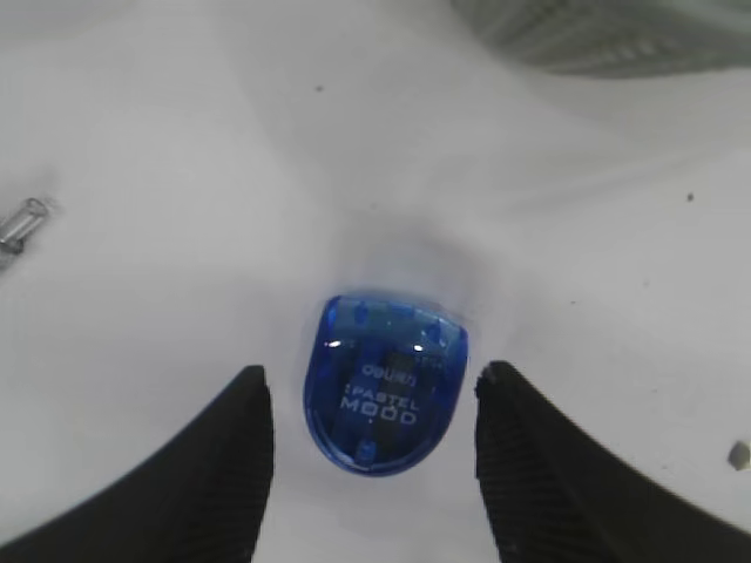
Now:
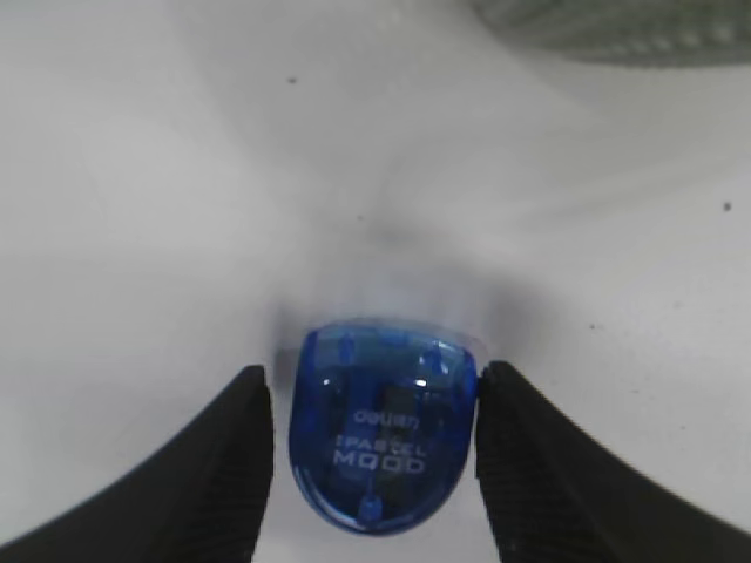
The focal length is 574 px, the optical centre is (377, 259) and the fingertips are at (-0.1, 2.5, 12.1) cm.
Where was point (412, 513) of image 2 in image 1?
[403, 458]
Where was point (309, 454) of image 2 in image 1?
[320, 399]
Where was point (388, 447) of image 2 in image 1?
[388, 399]
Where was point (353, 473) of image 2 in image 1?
[356, 418]
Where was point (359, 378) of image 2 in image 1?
[368, 343]
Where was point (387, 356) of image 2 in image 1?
[394, 326]
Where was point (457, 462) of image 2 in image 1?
[444, 419]
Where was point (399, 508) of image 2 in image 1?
[392, 453]
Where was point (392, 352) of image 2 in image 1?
[400, 321]
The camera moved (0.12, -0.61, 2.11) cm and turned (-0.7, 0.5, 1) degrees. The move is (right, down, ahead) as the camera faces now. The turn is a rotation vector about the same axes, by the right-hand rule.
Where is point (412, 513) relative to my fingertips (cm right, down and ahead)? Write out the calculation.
Match in image 1: (403, 458)
Lens distortion: small
Without the rotation = (403, 458) rotated by (0.7, -0.5, -1) degrees = (401, 450)
Shift in y = 450 - 513 = -63 px
Pixels from centre = 450 - 259 = 191 px
Depth = (focal length · move down - pixels from centre · move ahead) / shift = (574 · (-0.61) - 191 · 2.11) / (-63) = (-350.14 - 403.01) / (-63) = -753.15 / (-63) = 12.0 cm
Right of the camera = (x - centre x) · depth / focal length = (412 - 377) · 12.0 / 574 = 0.7 cm
Down from the camera = (y - centre y) · depth / focal length = (513 - 259) · 12.0 / 574 = 5.3 cm
From the fingertips = (right, down, depth) - fingertips = (0.7, 5.3, 12.0) - (-0.1, 2.5, 12.1) = (0.8, 2.8, -0.1) cm
Would the fingertips close on that exact spot? no
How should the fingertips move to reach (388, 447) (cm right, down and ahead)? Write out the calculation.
Match in image 1: (388, 399)
Lens distortion: small
Without the rotation = (388, 399) rotated by (0.7, -0.5, -1) degrees = (385, 391)
Shift in y = 391 - 447 = -56 px
Pixels from centre = 391 - 259 = 132 px
Depth = (focal length · move down - pixels from centre · move ahead) / shift = (574 · (-0.61) - 132 · 2.11) / (-56) = (-350.14 - 278.52) / (-56) = -628.66 / (-56) = 11.2 cm
Right of the camera = (x - centre x) · depth / focal length = (388 - 377) · 11.2 / 574 = 0.2 cm
Down from the camera = (y - centre y) · depth / focal length = (447 - 259) · 11.2 / 574 = 3.7 cm
From the fingertips = (right, down, depth) - fingertips = (0.2, 3.7, 11.2) - (-0.1, 2.5, 12.1) = (0.3, 1.2, -0.9) cm
Would the fingertips close on that exact spot? yes
